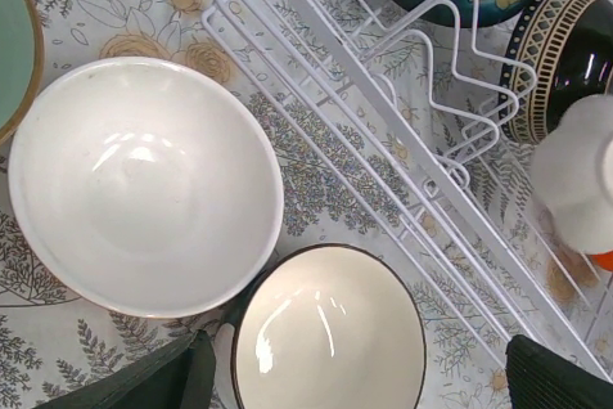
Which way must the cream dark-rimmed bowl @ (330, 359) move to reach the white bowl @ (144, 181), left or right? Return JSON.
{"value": "left"}
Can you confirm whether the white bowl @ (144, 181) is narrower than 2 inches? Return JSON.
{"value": false}
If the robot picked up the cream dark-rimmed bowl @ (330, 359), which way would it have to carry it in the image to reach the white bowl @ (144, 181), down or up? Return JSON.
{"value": "up"}
